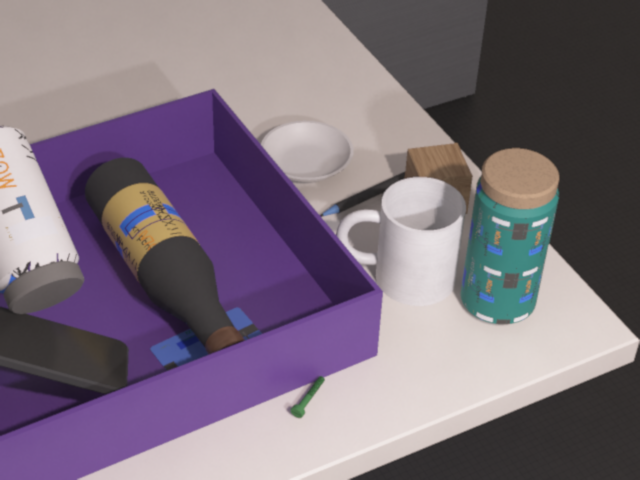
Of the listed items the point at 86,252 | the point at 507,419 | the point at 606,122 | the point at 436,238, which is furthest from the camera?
the point at 606,122

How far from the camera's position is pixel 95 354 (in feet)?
3.236

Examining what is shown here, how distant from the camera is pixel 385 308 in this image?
1.092 metres

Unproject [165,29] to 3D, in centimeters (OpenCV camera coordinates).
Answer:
(-16.8, -22.9, 138.9)

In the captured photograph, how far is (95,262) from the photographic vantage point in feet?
3.669

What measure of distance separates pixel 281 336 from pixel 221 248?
18.7cm

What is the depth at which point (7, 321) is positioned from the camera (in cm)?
98.0

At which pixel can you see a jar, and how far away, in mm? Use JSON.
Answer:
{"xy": [31, 233], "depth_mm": 968}

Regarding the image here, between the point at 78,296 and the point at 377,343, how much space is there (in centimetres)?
25.9

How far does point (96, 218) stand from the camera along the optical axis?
45.66 inches

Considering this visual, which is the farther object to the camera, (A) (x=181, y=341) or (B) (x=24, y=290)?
(A) (x=181, y=341)

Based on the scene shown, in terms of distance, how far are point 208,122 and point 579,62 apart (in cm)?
170.3

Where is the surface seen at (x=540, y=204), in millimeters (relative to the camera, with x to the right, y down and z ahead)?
(171, -27, 990)

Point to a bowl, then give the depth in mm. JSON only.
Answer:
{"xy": [309, 150], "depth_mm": 1238}

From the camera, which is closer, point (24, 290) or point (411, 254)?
point (24, 290)

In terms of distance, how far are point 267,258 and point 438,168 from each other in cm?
17.6

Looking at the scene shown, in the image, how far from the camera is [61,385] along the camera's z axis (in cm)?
101.5

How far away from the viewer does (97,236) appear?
1.142 meters

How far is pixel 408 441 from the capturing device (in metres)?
1.002
